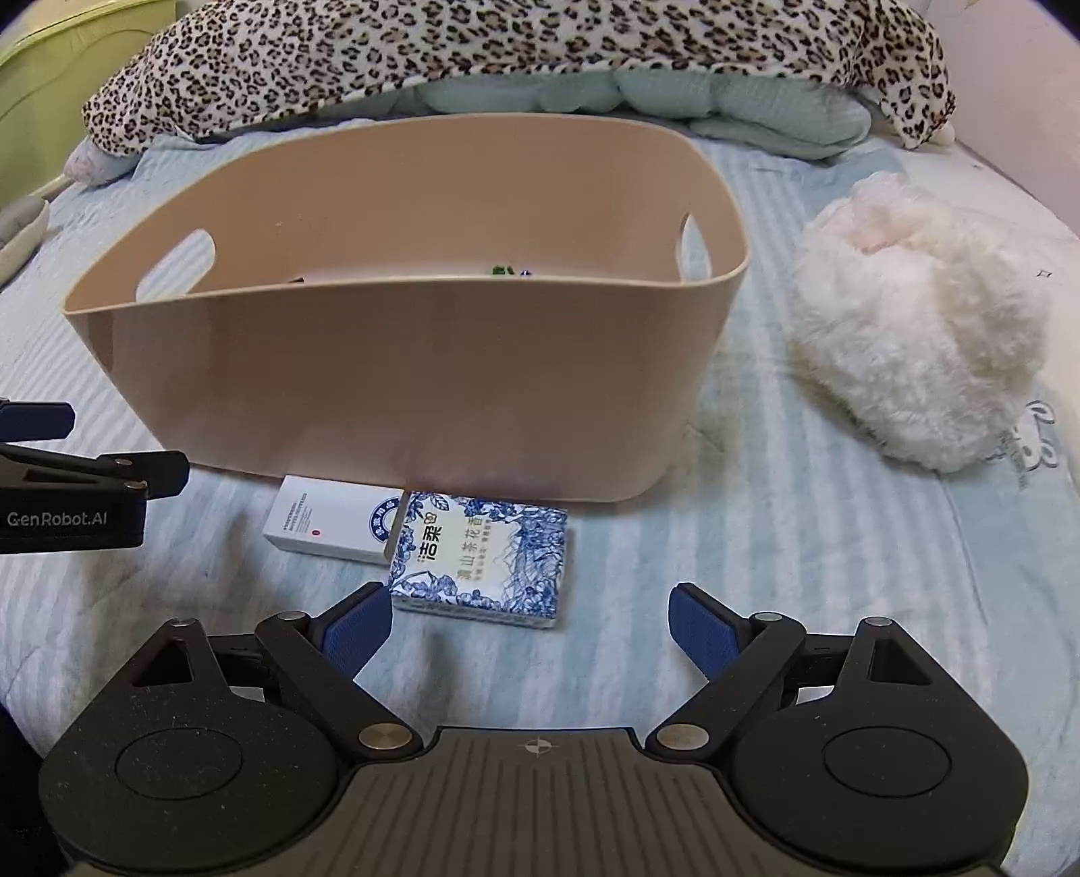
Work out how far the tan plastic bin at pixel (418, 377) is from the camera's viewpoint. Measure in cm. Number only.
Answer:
14.5
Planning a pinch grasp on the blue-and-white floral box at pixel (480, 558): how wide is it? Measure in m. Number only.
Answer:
0.061
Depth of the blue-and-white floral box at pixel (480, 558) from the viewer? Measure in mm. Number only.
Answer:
177
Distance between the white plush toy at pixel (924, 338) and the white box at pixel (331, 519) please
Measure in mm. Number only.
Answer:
285
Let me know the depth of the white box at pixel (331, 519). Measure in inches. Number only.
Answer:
7.5
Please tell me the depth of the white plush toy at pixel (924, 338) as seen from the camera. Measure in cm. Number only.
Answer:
18.7
